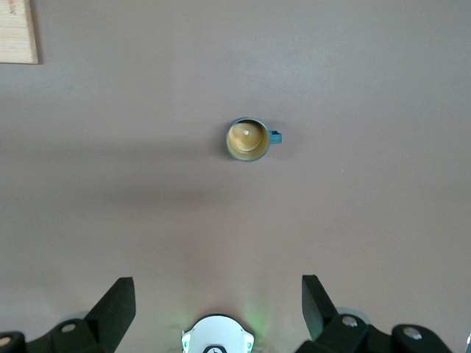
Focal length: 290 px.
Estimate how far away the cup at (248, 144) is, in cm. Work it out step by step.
Physical size ≈ 9.0 cm
Opposite edges: (239, 160), (263, 123)
Size in the image = √((263 − 239)² + (160 − 123)²) = 44 px
Distance from the camera = focal length × physical size / size in the image = 290 × 9.0 / 44 = 59.3 cm
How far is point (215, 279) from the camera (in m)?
0.71
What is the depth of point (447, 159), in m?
0.63
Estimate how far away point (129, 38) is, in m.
0.56
